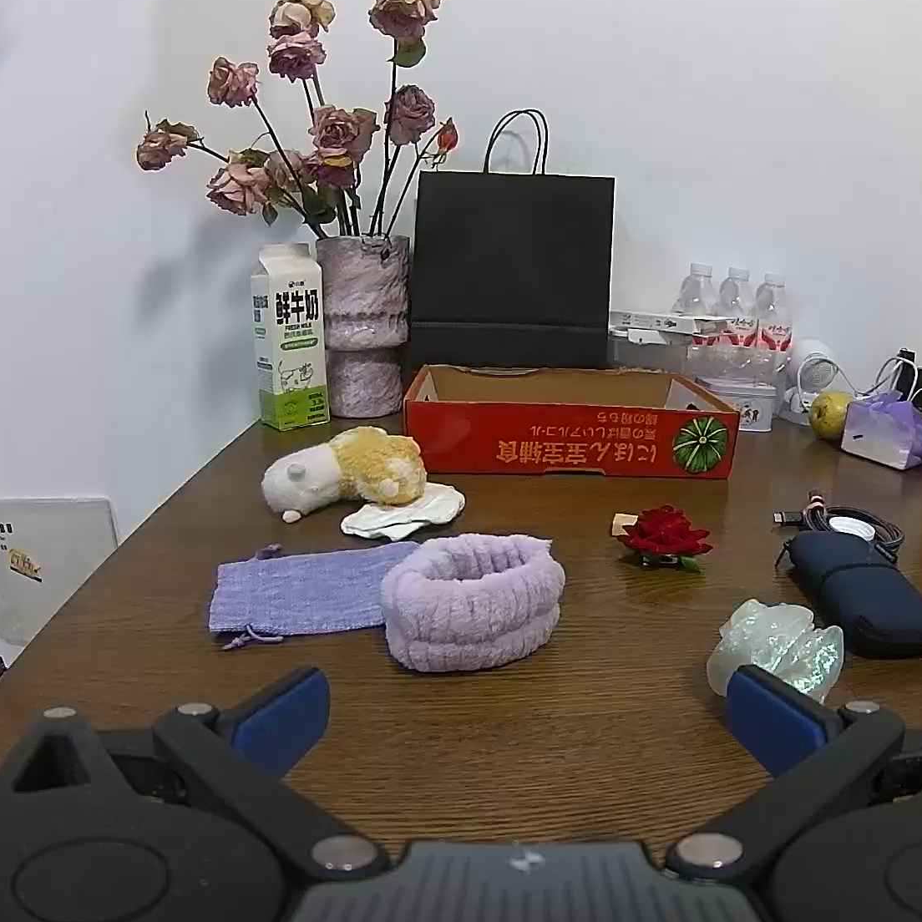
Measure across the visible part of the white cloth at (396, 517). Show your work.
True size ≈ 9.8 cm
Opposite edges: (346, 534), (463, 495)
Apparent size = √((463 − 346)² + (534 − 495)²) = 123 px
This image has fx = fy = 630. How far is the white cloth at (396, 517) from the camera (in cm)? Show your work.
Distance = focal length × true size ÷ apparent size = 630 × 9.8 ÷ 123 = 50.2 cm
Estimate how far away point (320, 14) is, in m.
0.507
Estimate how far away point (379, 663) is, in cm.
31.2
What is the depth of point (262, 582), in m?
0.365
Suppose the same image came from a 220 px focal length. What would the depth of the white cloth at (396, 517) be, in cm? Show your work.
Distance = focal length × true size ÷ apparent size = 220 × 9.8 ÷ 123 = 17.5 cm
